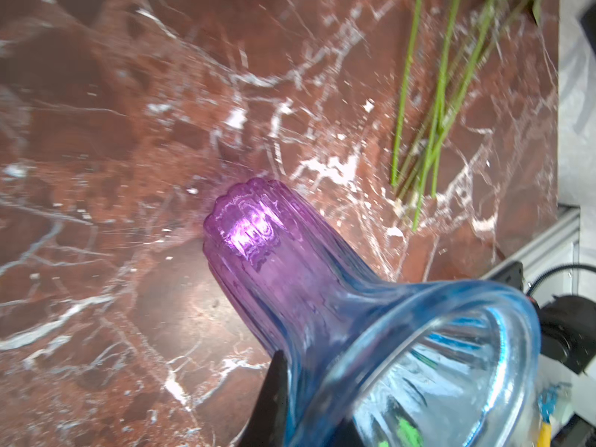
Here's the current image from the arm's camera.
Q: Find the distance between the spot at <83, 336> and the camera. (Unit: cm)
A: 22.9cm
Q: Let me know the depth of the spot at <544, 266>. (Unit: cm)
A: 50.8cm
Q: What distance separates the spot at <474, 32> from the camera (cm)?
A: 34.2cm
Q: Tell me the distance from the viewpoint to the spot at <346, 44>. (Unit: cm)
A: 27.6cm
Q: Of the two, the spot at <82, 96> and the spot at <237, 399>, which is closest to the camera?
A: The spot at <82, 96>
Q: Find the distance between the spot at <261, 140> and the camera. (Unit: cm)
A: 25.9cm
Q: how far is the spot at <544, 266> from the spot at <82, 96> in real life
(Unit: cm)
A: 77.0cm
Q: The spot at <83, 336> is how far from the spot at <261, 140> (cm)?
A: 23.6cm
